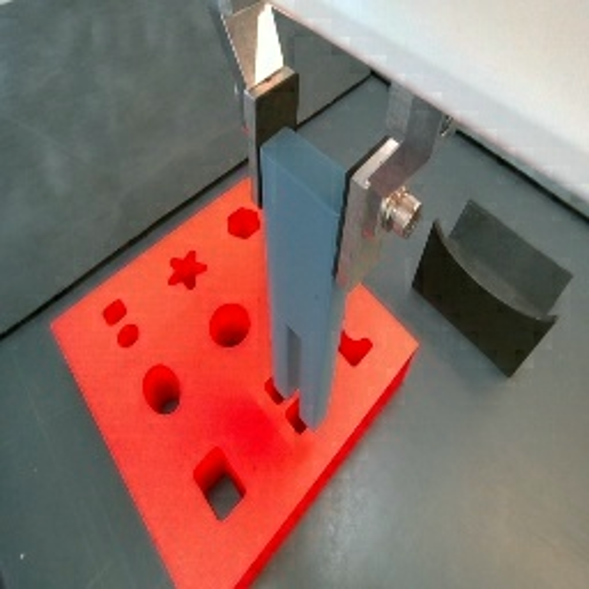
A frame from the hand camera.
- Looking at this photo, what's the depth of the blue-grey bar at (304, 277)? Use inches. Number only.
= 6.0
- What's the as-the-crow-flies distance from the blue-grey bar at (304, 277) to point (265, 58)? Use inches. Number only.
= 2.5
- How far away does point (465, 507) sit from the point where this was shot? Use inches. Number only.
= 11.6
